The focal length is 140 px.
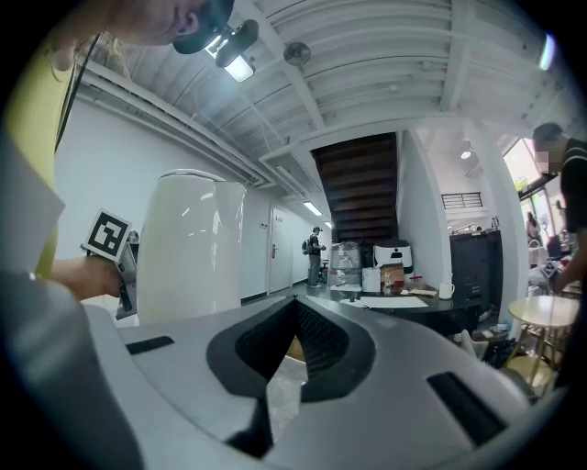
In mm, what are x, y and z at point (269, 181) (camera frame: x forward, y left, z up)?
(2714, 535, 1023)

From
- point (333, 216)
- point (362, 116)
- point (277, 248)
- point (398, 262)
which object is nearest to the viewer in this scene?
point (362, 116)

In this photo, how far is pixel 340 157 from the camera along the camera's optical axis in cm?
203.3

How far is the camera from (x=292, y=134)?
1865mm

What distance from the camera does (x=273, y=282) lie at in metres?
3.13

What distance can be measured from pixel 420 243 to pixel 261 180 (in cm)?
282.9

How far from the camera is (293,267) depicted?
13.040ft

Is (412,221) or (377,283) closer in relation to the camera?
(377,283)

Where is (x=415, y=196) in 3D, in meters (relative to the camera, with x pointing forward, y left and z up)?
(1.513, -1.646, 0.470)

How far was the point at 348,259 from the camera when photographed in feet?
7.07

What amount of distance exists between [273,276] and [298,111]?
10.421 feet

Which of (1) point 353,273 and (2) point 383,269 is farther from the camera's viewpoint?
(1) point 353,273

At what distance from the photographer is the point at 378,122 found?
49.35 inches

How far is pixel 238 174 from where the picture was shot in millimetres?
2379

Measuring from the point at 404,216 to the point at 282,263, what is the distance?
2923 mm

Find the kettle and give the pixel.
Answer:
(188, 247)

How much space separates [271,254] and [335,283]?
1.58m

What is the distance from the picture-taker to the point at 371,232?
294.7 centimetres
